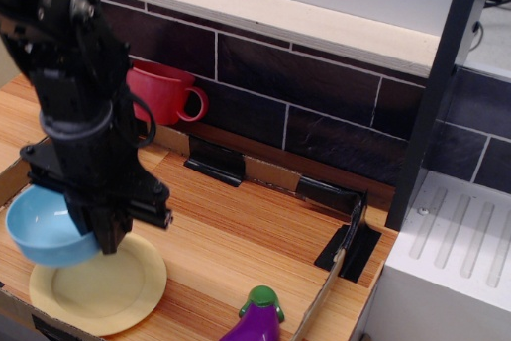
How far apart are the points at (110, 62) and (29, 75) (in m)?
0.04
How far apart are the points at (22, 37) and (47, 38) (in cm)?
1.5
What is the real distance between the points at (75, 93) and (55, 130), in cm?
2.7
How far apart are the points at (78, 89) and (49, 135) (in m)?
0.04
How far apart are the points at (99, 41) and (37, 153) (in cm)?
10.9
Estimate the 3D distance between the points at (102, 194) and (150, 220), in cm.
3.4
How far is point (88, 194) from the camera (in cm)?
37.5
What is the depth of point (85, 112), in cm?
31.0
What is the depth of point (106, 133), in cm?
33.6
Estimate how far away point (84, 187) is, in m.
0.35
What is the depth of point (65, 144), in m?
0.33
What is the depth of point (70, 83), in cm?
29.7
